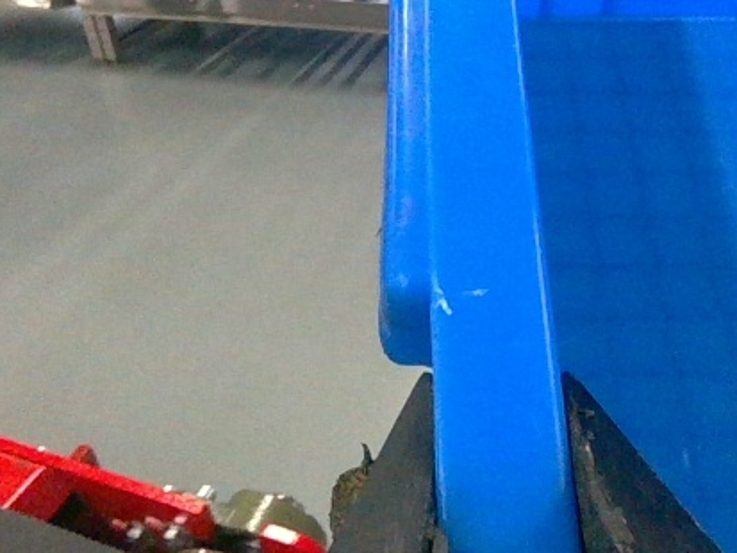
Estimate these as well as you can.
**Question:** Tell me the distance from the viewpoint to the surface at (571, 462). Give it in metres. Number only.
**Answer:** 0.082

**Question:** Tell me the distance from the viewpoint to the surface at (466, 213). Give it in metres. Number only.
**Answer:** 0.094

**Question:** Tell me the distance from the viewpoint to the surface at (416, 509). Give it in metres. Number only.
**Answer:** 0.074

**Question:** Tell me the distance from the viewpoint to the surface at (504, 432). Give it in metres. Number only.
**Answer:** 0.080

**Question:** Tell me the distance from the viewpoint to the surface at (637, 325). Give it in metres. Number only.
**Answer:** 0.244

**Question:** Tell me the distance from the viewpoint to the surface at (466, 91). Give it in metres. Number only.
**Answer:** 0.105

